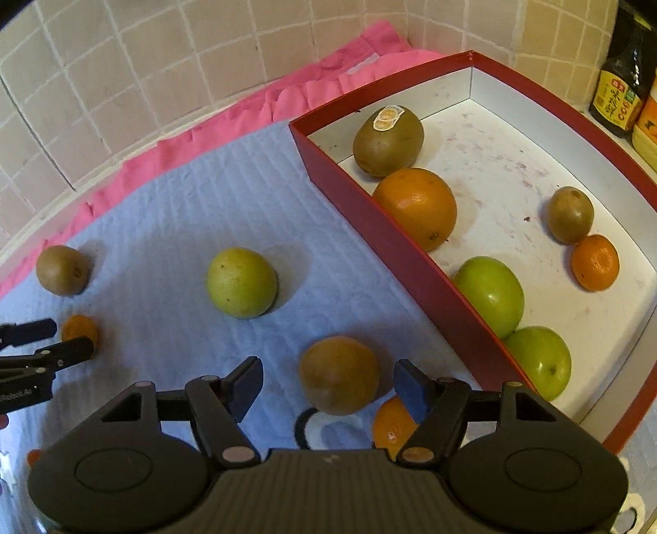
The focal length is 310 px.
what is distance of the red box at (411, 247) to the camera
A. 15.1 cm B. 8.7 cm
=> A
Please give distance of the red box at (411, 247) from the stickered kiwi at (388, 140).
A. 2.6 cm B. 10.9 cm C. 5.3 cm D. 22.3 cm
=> B
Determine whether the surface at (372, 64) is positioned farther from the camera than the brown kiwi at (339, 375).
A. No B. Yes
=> B
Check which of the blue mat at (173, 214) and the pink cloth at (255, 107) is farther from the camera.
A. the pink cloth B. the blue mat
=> A
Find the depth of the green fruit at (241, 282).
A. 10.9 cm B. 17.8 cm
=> B
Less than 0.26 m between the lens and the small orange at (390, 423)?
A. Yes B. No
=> A
